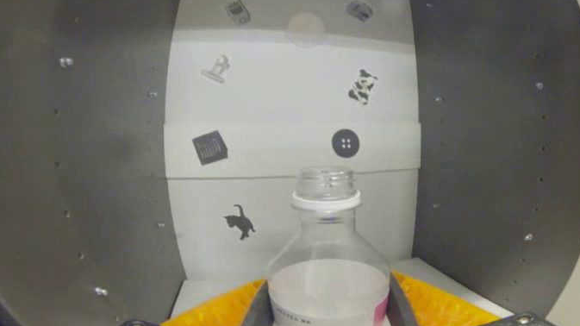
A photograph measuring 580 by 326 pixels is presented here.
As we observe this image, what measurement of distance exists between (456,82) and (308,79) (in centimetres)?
19.9

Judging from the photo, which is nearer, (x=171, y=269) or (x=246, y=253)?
(x=171, y=269)

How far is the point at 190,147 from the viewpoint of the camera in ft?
1.14

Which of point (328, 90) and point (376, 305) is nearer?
point (376, 305)

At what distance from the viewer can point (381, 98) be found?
0.38m

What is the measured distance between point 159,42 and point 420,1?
39.1 centimetres

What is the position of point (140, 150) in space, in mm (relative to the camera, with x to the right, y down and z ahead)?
(-155, -11, 254)

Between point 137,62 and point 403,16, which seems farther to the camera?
point 403,16

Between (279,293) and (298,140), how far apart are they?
0.894 feet

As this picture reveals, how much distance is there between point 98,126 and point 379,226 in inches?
15.32

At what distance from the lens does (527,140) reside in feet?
0.62

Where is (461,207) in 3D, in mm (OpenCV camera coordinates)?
(215, 70, 299)

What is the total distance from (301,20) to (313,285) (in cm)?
37.7

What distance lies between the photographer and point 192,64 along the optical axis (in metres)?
0.33

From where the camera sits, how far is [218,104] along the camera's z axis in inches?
13.63

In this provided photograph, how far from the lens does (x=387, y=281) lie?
113mm

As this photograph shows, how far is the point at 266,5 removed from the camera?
1.108ft

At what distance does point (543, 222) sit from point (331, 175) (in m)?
0.23

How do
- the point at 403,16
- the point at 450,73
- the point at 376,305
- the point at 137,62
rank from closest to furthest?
the point at 376,305 < the point at 137,62 < the point at 450,73 < the point at 403,16

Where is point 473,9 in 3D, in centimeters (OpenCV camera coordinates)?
(21.5, -20.7, 22.4)

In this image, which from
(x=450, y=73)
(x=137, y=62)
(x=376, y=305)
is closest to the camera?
(x=376, y=305)

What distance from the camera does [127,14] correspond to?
17.6 centimetres

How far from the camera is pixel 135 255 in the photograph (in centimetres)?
21.5
